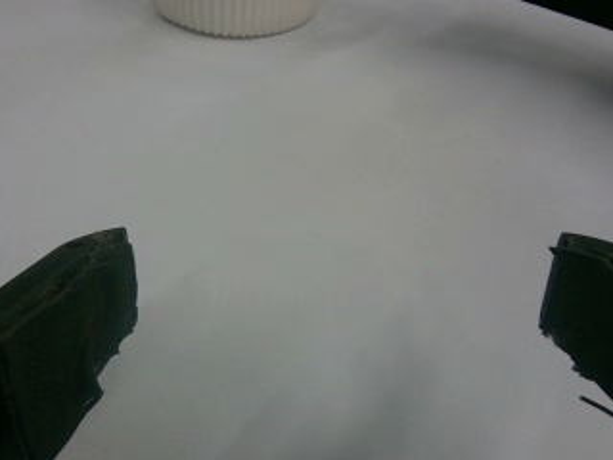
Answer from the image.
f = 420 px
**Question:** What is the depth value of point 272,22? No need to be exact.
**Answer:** 13 in

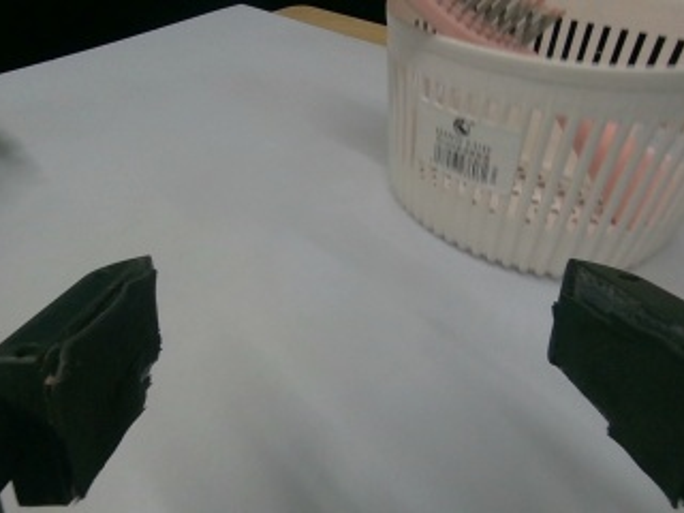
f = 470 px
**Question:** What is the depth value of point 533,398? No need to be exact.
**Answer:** 7 in

